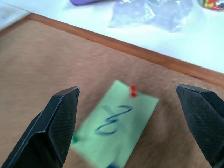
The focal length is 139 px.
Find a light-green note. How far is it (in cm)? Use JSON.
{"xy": [115, 133], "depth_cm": 12.8}
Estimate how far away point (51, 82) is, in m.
0.176
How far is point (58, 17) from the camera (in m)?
0.293
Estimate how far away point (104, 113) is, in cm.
14.1
